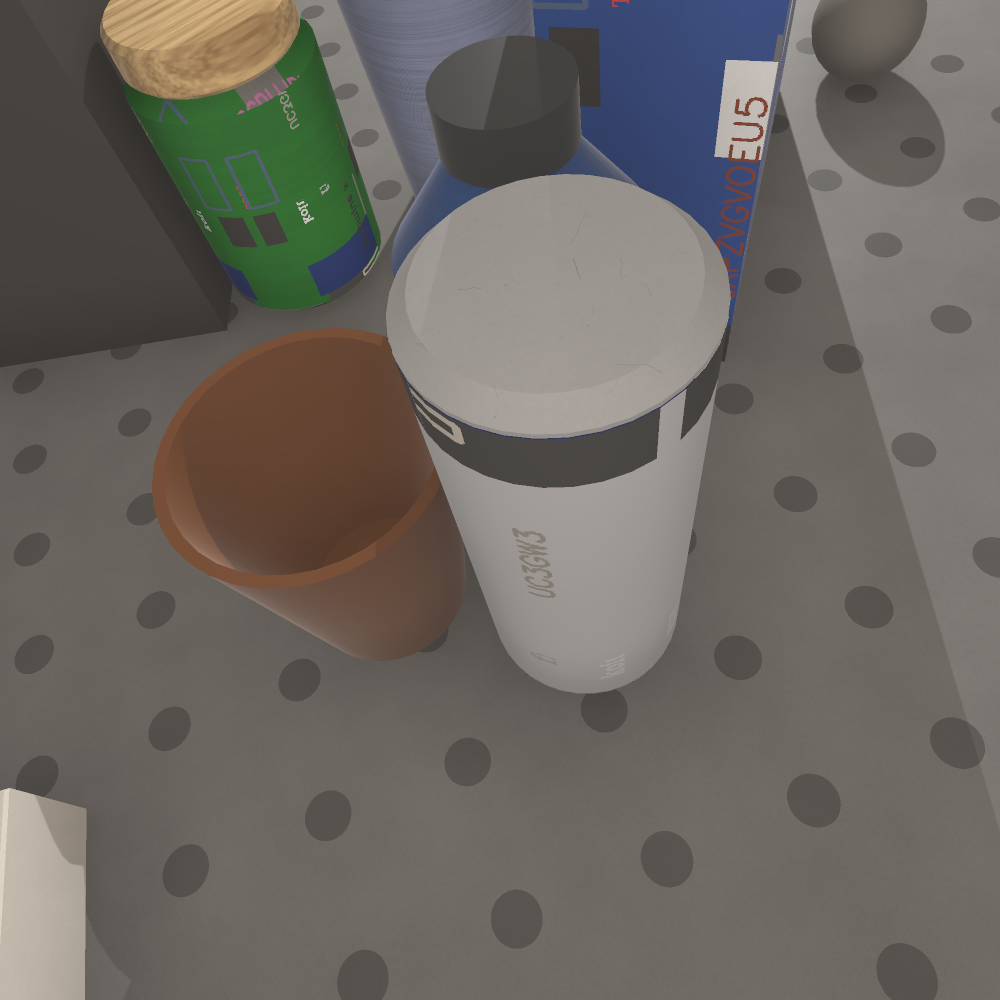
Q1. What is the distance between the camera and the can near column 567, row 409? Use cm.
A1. 10.7 cm.

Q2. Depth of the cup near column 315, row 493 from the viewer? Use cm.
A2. 23.3 cm.

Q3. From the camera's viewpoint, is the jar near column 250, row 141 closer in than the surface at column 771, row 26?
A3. No.

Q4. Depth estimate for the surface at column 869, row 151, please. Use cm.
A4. 31.4 cm.

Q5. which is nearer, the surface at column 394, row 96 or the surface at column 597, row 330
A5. The surface at column 597, row 330.

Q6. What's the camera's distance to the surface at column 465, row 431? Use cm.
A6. 11.4 cm.

